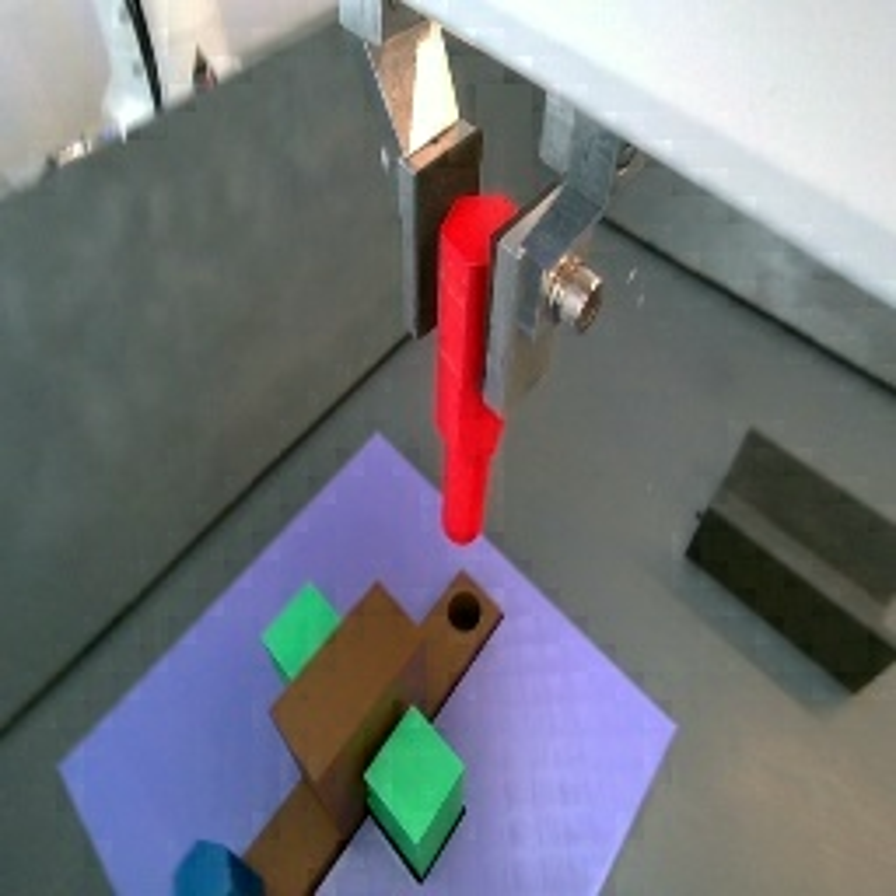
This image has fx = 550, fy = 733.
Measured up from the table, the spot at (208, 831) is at 5.4 centimeters.
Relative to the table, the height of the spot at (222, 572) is 0.0 centimeters.
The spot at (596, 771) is 5.4 centimeters above the table.
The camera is 34.7 centimeters above the table.
